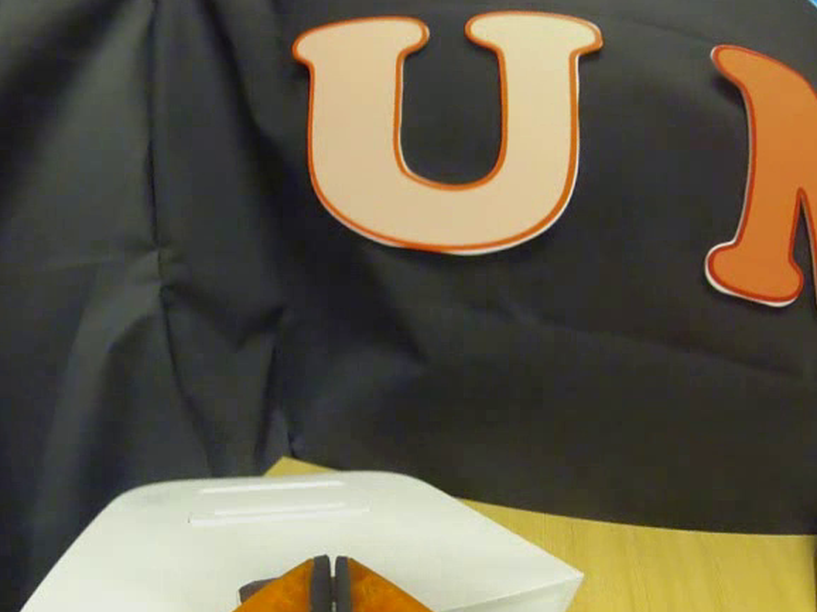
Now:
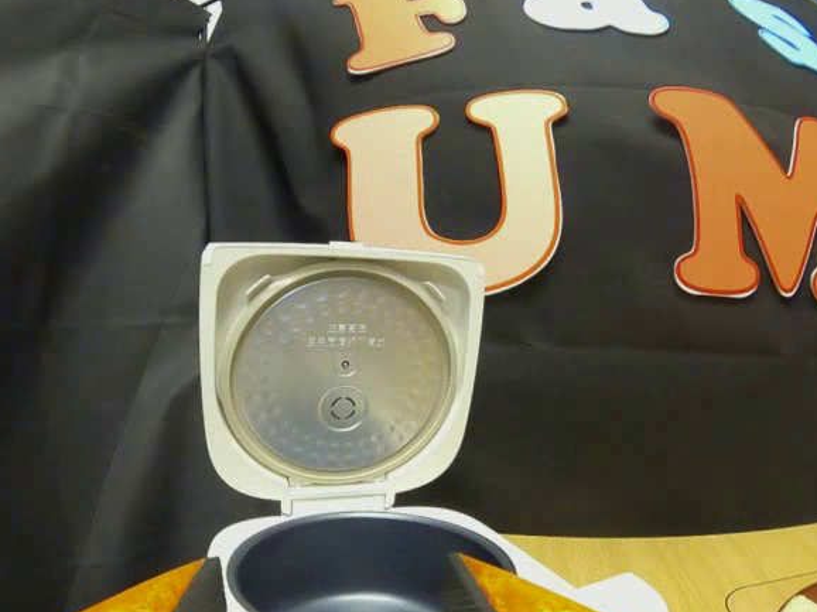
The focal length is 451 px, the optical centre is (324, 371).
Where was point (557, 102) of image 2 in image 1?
[589, 33]
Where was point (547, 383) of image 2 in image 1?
[528, 365]
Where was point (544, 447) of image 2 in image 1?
[516, 430]
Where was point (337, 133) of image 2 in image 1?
[301, 45]
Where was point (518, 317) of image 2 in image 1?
[504, 284]
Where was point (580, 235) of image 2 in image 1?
[597, 197]
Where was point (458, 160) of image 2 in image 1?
[450, 85]
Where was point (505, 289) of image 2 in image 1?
[494, 249]
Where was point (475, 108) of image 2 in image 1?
[479, 26]
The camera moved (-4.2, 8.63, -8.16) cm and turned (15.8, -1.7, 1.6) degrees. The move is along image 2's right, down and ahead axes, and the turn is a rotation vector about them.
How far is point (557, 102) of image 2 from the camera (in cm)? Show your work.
Same point in image 1: (589, 33)
Lens distortion: too large to triangulate
Depth ~ 41.0 cm
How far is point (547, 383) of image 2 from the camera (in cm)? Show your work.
Same point in image 1: (528, 365)
Lens distortion: too large to triangulate
Depth ~ 48.9 cm
